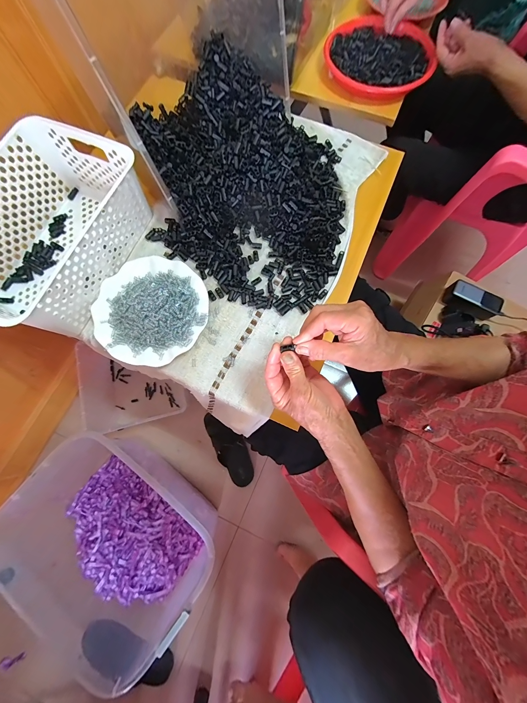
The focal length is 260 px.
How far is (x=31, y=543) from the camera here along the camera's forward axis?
0.768 metres

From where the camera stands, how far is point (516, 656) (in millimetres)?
158

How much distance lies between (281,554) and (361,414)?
519mm

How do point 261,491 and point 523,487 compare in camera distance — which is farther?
point 261,491

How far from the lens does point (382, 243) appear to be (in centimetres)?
96.2

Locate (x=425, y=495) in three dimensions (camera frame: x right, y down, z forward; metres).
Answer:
(0.172, 0.152, 0.272)

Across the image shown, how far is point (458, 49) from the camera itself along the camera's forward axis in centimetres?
52.7

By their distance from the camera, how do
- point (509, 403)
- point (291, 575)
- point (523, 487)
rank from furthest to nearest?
point (291, 575)
point (509, 403)
point (523, 487)

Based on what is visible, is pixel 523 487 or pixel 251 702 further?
pixel 251 702

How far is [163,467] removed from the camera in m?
0.795

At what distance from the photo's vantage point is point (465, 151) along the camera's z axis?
605 mm

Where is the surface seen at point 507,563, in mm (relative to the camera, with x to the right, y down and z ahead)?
(184, 160, 194)

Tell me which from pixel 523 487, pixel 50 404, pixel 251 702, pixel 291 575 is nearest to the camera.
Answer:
pixel 523 487

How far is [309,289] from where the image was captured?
1.462 feet

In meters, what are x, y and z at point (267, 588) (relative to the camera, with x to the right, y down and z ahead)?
(0.013, 0.703, 0.759)

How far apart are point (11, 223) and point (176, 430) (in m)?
0.654

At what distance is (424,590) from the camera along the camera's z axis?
26.4cm

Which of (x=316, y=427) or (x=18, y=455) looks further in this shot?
(x=18, y=455)

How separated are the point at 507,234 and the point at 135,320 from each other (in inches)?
39.20

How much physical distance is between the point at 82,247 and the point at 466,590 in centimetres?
55.2

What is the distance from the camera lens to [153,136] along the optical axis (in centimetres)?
42.0

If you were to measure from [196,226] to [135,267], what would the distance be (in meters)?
0.127

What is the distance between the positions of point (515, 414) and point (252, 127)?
572 millimetres
